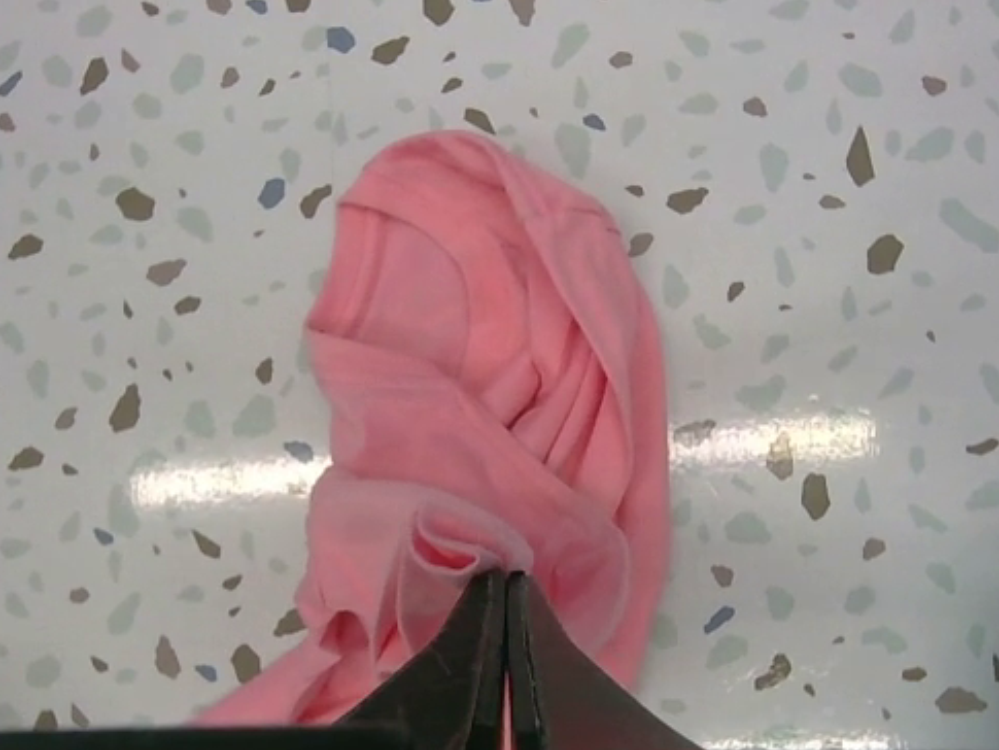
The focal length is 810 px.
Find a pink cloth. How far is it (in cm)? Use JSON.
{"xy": [489, 371], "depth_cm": 37.8}
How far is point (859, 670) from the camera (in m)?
0.359
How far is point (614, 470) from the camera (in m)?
0.347
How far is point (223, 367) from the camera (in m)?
0.393
